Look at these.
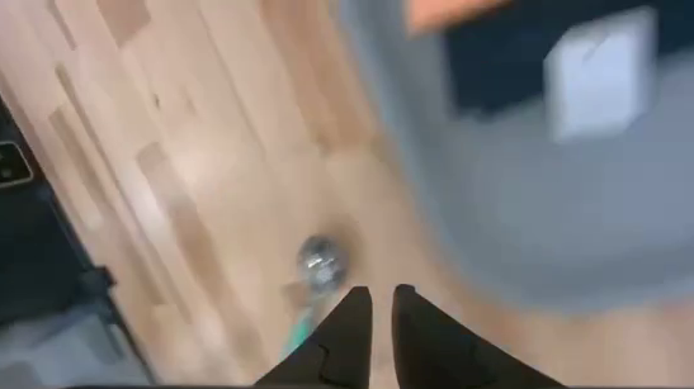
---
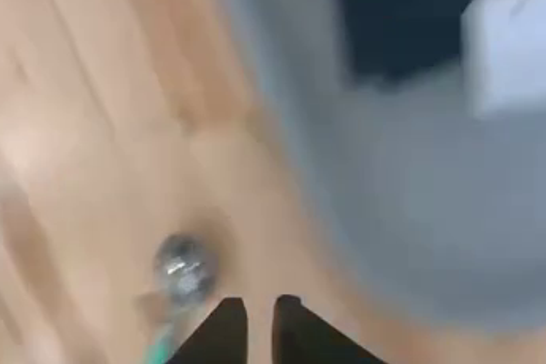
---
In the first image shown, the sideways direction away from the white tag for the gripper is left.
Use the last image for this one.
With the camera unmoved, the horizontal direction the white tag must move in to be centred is left.
